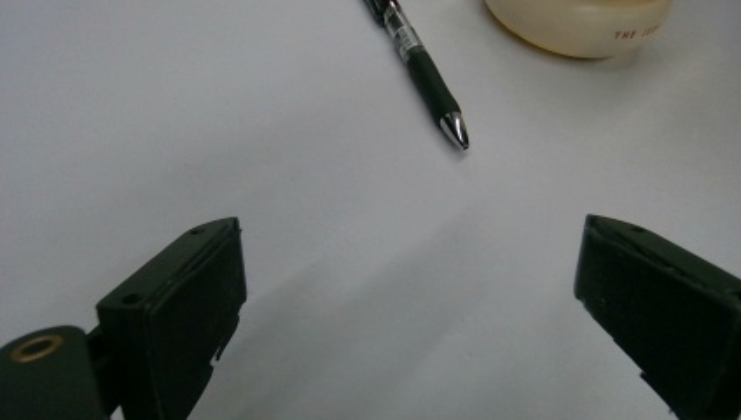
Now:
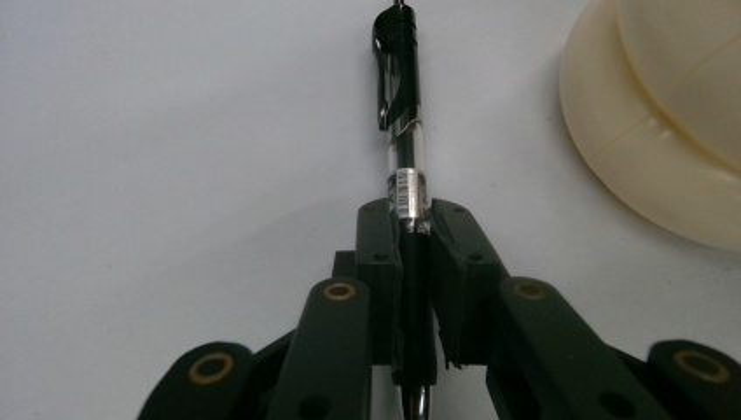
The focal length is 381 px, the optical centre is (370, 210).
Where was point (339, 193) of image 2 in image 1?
[362, 49]
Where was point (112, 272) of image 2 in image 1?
[216, 94]
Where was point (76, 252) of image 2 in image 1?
[184, 86]
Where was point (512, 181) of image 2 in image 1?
[465, 40]
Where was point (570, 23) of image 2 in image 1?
out of view
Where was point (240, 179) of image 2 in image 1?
[293, 44]
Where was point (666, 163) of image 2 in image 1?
out of view
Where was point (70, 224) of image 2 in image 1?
[175, 72]
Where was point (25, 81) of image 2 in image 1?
out of view
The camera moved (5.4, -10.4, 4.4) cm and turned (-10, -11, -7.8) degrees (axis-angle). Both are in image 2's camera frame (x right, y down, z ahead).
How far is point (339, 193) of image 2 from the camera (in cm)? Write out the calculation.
In image 1: (362, 49)
Lens distortion: small
Without the rotation = (362, 49) rotated by (10, 11, 7.8) degrees = (468, -35)
Disparity in y = -35 - 193 = -228 px
Pixels from centre = -35 - 210 = -245 px
Depth = (focal length * move down - pixels from centre * move ahead) / disparity = (381 * (-10.4) - (-245) * 4.4) / (-228) = (-3962.4 - (-1078)) / (-228) = -2884.4 / (-228) = 12.7 cm
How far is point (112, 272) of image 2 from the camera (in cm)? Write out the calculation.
In image 1: (216, 94)
Lens distortion: small
Without the rotation = (216, 94) rotated by (10, 11, 7.8) degrees = (309, 9)
Disparity in y = 9 - 272 = -263 px
Pixels from centre = 9 - 210 = -201 px
Depth = (focal length * move down - pixels from centre * move ahead) / disparity = (381 * (-10.4) - (-201) * 4.4) / (-263) = (-3962.4 - (-884.4)) / (-263) = -3078 / (-263) = 11.7 cm
